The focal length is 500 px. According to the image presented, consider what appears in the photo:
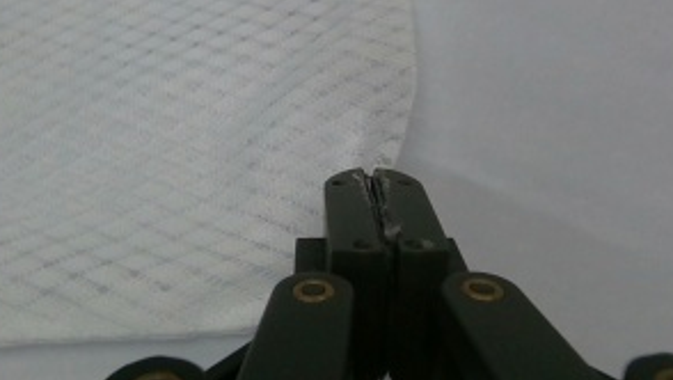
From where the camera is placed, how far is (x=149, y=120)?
165 mm

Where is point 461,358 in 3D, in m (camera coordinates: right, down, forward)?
(0.017, 0.022, 0.065)

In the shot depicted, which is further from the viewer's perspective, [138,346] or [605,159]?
[605,159]

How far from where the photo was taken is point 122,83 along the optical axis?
0.172 m

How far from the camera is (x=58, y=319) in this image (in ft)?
0.453

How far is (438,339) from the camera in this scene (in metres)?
0.076

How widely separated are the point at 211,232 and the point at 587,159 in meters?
0.111

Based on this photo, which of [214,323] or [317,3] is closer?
[214,323]

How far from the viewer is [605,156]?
0.480 ft

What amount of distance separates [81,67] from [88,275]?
0.256ft

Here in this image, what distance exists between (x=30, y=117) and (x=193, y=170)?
6.6cm

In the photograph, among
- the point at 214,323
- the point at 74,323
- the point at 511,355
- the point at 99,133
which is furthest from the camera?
the point at 99,133

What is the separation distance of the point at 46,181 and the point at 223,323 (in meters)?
0.090

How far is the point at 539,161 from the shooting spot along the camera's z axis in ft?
0.490

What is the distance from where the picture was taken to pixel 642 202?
14.0 centimetres

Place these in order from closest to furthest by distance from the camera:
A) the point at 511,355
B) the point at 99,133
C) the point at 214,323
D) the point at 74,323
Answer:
1. the point at 511,355
2. the point at 214,323
3. the point at 74,323
4. the point at 99,133

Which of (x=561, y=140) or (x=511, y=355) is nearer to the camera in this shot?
(x=511, y=355)

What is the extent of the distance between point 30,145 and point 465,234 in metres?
0.145

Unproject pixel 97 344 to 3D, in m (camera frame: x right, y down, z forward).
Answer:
(-0.066, 0.043, 0.137)

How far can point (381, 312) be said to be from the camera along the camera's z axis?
8.0 centimetres

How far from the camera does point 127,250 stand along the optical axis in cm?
14.6

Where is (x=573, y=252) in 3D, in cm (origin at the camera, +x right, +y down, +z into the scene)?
(6.6, 1.8, 13.8)

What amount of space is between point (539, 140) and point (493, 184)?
0.020m
